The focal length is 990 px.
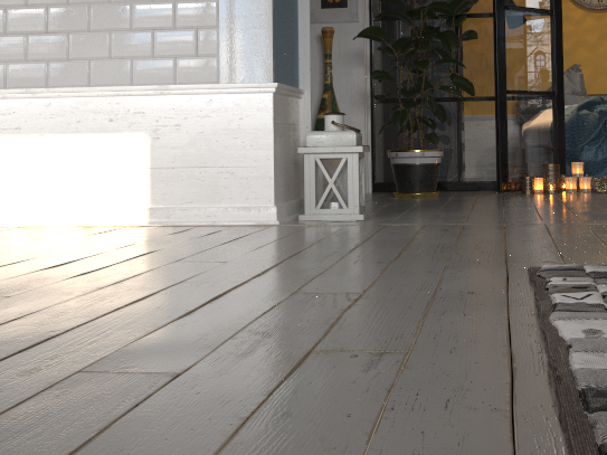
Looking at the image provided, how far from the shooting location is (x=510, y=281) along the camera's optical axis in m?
2.34

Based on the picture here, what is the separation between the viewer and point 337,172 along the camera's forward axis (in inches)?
171

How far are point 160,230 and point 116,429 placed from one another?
2.85 m

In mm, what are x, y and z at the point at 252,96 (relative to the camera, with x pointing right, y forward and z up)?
(-218, 4177, 552)

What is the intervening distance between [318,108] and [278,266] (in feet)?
13.6

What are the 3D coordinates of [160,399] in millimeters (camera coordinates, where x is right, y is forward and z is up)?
(-184, 1339, -220)

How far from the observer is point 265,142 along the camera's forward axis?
13.7 ft

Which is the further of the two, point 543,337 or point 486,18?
point 486,18

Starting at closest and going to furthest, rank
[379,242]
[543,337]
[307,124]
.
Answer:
[543,337] → [379,242] → [307,124]

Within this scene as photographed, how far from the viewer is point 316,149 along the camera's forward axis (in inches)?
170

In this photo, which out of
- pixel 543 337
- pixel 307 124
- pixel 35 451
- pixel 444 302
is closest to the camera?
pixel 35 451

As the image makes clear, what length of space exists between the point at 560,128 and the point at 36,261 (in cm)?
443

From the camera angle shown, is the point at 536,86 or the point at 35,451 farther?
the point at 536,86

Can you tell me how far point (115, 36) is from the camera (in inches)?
167

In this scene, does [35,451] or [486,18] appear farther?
[486,18]

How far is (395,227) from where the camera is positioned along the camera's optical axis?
12.9ft

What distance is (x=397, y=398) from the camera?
4.22 feet

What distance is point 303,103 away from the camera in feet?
15.4

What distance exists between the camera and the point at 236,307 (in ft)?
6.82

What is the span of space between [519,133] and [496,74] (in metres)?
0.43

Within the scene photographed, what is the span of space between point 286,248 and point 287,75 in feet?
4.80

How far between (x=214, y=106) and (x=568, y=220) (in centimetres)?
156

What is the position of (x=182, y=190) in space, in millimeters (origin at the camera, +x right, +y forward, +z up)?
(-512, 4271, 160)
